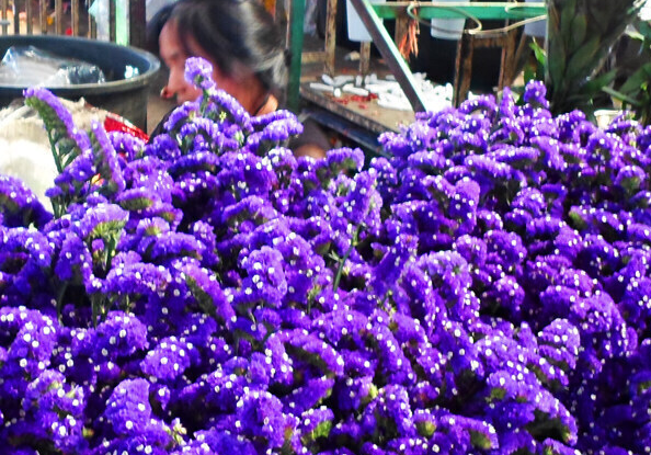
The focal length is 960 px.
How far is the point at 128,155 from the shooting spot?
163 centimetres

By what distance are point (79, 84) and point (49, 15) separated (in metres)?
4.59

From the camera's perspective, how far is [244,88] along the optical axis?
343cm

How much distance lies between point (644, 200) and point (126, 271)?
981 mm

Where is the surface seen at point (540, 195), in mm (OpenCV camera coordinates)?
(357, -52, 1648)

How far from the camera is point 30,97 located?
58.4 inches

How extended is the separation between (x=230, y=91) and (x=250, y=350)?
7.69 ft

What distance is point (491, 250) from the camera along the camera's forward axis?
154cm

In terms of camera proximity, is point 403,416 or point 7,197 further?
point 7,197

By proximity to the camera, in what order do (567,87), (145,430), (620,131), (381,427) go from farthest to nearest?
(567,87)
(620,131)
(381,427)
(145,430)

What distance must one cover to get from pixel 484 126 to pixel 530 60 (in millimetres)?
2305

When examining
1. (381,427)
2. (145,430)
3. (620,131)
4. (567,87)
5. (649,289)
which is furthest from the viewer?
(567,87)

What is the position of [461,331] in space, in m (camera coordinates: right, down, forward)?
(0.18, 0.14, 1.27)

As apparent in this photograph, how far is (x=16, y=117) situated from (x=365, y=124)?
1.88m

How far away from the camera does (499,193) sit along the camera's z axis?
1.71 metres

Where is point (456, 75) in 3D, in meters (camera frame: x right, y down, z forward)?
(0.47, -0.55, 3.58)

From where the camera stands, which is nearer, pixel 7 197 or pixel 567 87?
pixel 7 197

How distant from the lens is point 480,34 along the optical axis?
126 inches

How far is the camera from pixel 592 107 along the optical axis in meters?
2.75

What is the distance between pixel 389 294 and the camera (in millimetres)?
1309

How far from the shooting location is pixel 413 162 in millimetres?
1662

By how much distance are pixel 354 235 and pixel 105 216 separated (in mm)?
392

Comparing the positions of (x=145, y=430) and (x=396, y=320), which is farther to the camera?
(x=396, y=320)
